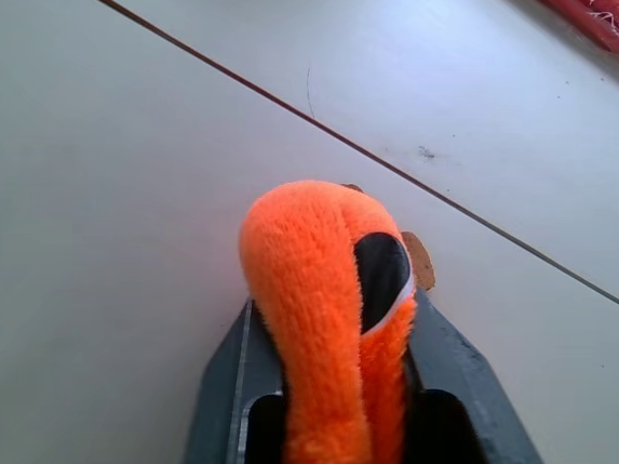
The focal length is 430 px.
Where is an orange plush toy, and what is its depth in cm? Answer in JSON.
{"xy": [326, 265], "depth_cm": 6.9}
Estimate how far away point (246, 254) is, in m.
0.077
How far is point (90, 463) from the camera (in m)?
0.081
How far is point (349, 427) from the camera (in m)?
0.060
